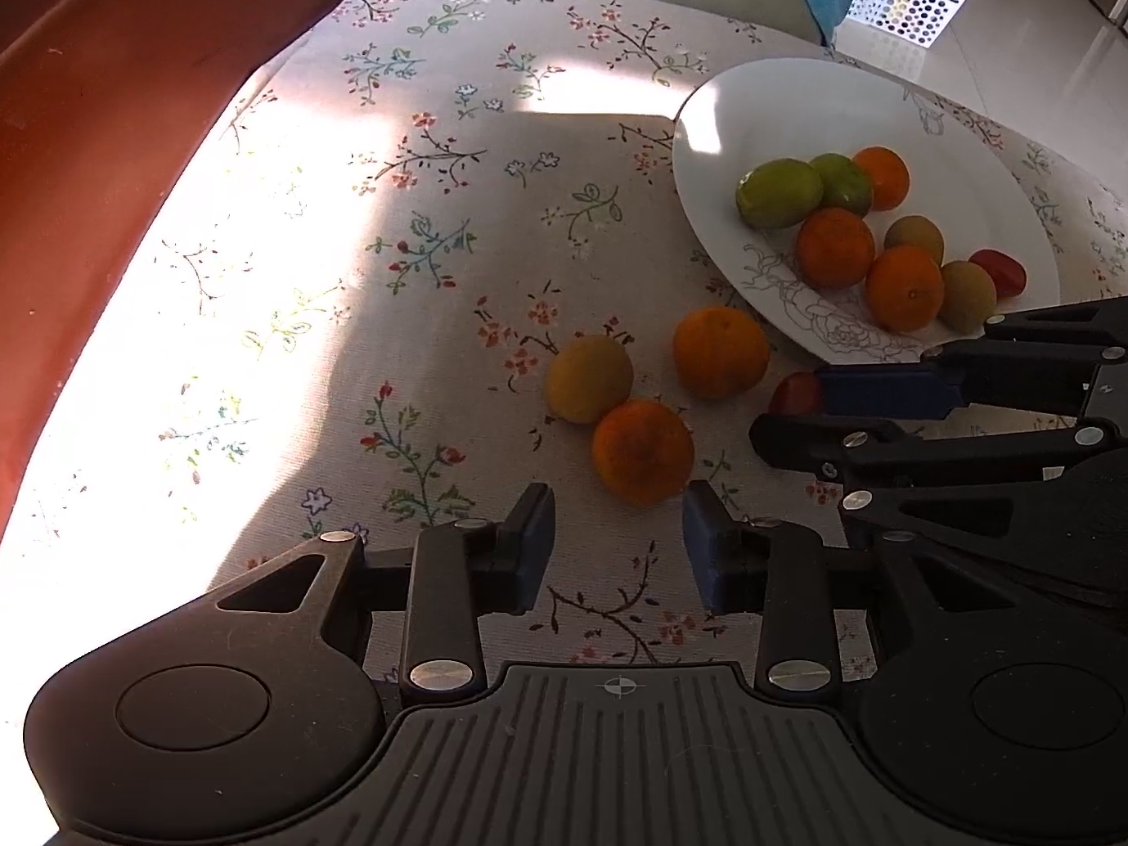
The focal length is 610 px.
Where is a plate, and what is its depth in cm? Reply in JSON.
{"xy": [777, 107], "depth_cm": 28.4}
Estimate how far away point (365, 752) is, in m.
0.047
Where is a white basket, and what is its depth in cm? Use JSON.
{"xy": [891, 1], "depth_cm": 100.3}
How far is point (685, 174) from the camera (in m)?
0.244
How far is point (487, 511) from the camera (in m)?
0.182
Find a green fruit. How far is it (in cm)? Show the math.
Position in the image: (782, 189)
Edge pixels: (769, 161), (790, 225)
Apparent span = √((790 − 769)² + (225 − 161)²) = 67 px
Actual span ≈ 2.6 cm
Distance = focal length × actual span ÷ apparent span = 610 × 2.6 ÷ 67 = 23.7 cm
